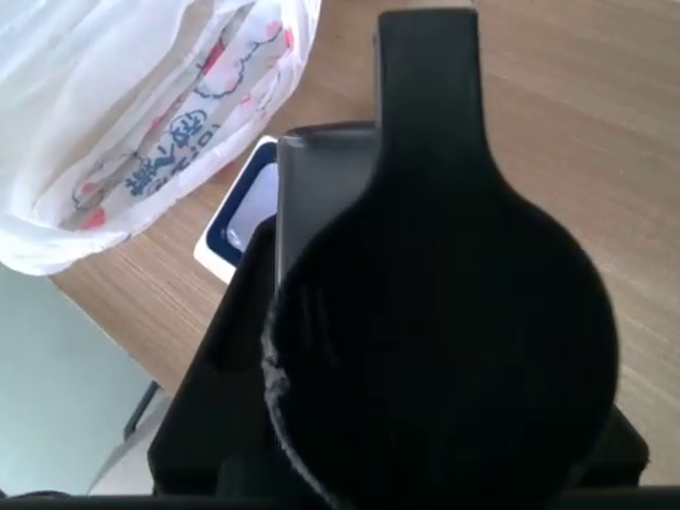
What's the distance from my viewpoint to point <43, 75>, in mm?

Point <43, 75> sits about 377 millimeters away.

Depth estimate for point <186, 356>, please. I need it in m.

Around 0.369 meters.

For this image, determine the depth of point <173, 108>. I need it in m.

Its depth is about 0.442 meters.

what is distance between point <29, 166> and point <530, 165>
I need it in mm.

Straight line: 443 millimeters.

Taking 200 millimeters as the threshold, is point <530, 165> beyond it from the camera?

Yes

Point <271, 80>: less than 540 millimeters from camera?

Yes

